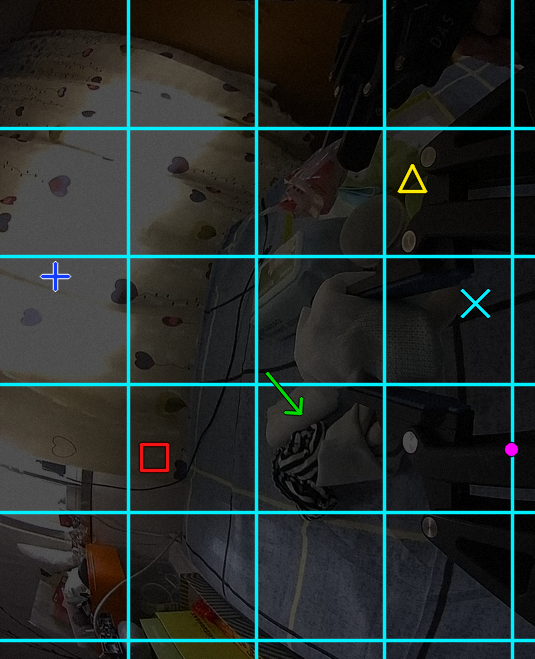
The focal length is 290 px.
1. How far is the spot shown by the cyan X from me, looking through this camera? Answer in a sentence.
The depth is 18.0 cm.
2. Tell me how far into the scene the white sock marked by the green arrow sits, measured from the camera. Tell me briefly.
Depth: 27.9 cm.
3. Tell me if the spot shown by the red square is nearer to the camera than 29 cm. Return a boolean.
False
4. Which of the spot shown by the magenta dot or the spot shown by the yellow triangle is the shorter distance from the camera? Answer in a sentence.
I'd say the spot shown by the magenta dot.
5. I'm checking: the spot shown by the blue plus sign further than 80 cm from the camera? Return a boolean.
False
